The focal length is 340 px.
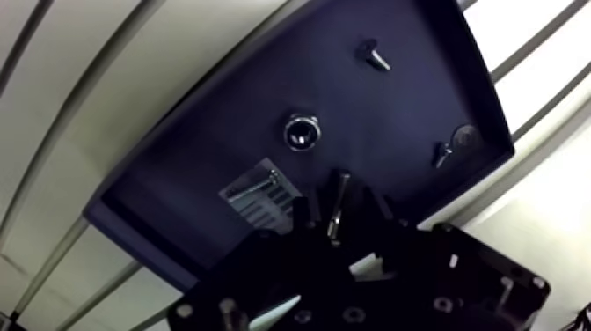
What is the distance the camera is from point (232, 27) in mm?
148

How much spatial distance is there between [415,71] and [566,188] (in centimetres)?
17.7

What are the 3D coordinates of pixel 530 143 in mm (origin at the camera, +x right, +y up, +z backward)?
(175, 18, -191)

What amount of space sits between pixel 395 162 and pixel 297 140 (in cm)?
6.0

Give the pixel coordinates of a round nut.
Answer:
(302,131)

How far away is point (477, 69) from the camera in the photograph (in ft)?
0.447

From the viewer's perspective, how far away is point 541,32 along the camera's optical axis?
0.153 metres

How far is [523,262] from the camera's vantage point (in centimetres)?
23.6

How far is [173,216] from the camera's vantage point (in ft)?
0.635

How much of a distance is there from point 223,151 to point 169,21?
72 mm

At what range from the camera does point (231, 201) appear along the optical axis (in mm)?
189

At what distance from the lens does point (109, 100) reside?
161 mm

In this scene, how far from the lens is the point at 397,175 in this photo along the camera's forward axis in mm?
187

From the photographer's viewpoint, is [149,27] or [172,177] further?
[172,177]

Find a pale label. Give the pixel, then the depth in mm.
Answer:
(255, 189), 186 mm

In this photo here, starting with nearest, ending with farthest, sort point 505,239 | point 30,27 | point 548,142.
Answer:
1. point 30,27
2. point 548,142
3. point 505,239

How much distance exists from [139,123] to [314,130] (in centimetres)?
9.3

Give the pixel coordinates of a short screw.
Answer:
(441,155)

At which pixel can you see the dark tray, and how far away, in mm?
(175, 177), 180 mm

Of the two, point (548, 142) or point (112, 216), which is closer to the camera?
point (112, 216)

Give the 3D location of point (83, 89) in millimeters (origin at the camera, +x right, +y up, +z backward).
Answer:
(-111, 44, -161)
